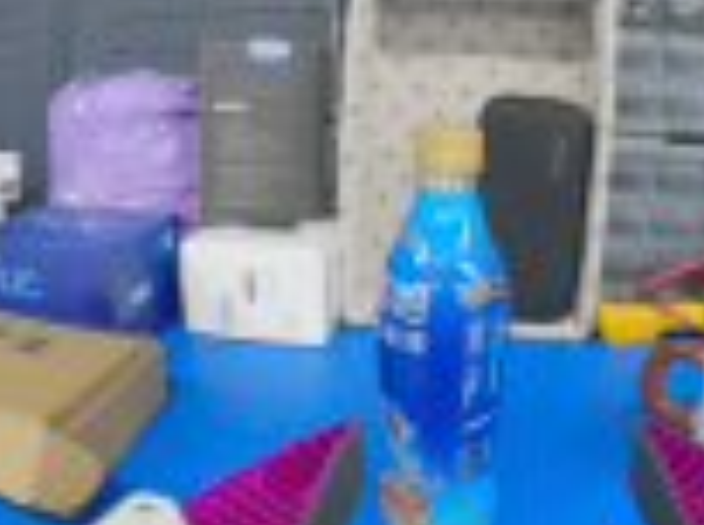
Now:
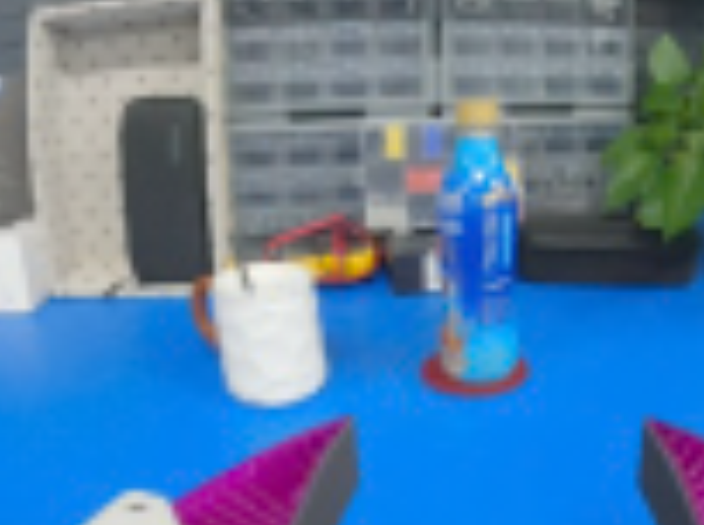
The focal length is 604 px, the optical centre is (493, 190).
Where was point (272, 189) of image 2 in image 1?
[635, 219]
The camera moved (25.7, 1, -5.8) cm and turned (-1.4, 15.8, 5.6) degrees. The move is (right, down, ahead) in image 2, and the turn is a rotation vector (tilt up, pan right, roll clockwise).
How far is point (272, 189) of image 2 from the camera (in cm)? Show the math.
Match in image 1: (635, 219)
Lens distortion: too large to triangulate
Estimated depth ≈ 73.8 cm
